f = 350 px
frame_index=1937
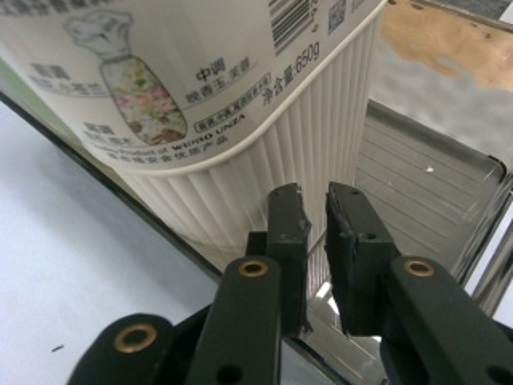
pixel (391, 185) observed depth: 192 millimeters
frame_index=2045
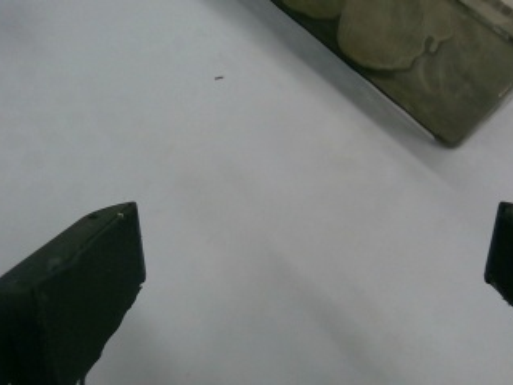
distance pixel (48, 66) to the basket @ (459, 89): 247 millimeters
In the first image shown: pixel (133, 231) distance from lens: 206 millimeters
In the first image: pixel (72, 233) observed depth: 213 millimeters
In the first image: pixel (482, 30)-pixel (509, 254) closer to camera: pixel (509, 254)
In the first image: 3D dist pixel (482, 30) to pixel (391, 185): 86 millimeters
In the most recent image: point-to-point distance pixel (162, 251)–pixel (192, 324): 40 millimeters
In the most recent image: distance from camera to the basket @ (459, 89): 172 millimeters
